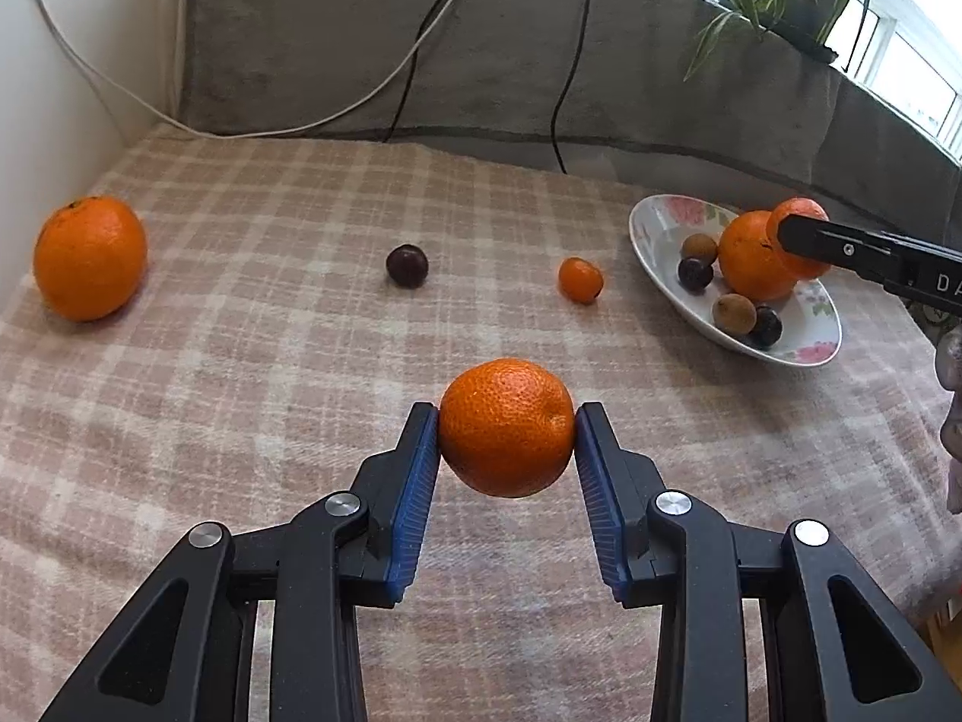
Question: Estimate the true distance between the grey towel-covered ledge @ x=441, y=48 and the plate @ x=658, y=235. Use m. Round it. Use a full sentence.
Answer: Taking depth into account, the grey towel-covered ledge and the plate are 0.23 metres apart.

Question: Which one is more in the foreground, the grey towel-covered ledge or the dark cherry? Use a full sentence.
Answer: Of the grey towel-covered ledge and the dark cherry, the camera is closer to the dark cherry.

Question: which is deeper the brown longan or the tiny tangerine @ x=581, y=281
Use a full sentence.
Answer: Measured from the camera, the farther of the brown longan and the tiny tangerine @ x=581, y=281 is the brown longan.

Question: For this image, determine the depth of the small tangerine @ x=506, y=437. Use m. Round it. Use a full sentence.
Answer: In camera coordinates, the small tangerine @ x=506, y=437 has a depth of 0.10 metres.

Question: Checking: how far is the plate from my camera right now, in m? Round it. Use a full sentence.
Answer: Looking through the camera, the plate is about 0.33 metres away.

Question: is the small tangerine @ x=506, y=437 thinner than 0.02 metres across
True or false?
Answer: False

